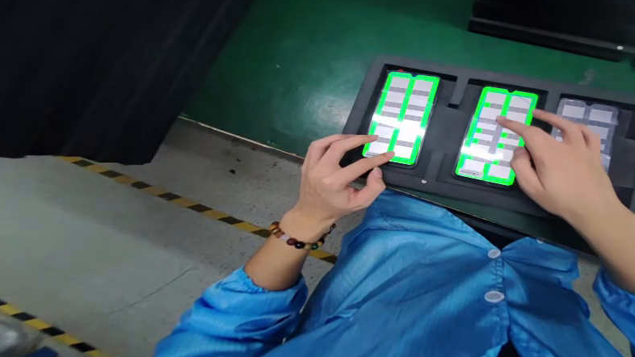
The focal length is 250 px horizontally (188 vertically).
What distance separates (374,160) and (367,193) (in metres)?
0.05

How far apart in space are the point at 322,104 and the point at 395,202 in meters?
0.29

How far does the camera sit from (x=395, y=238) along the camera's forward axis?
0.45m

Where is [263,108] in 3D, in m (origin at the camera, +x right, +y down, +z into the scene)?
(-0.083, -0.144, 0.419)

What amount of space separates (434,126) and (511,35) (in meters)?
0.20

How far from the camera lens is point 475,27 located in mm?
252

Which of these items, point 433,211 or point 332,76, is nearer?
point 332,76

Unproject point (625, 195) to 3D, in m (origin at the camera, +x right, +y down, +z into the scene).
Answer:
(0.342, 0.038, 0.205)

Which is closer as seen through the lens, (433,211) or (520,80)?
(520,80)

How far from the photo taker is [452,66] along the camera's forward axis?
264mm

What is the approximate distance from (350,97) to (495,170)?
24.5 cm

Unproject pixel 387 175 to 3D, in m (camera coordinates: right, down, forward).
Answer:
(0.082, -0.003, 0.307)

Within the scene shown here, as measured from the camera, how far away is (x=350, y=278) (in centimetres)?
44.7

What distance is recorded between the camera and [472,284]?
27.4cm

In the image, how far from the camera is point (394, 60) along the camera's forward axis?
0.965 ft

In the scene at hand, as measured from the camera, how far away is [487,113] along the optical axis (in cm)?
26.1

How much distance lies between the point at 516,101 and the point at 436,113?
10.6 cm

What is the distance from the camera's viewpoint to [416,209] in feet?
1.54

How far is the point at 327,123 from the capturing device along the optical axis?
0.38 metres

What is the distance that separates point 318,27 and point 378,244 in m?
0.48
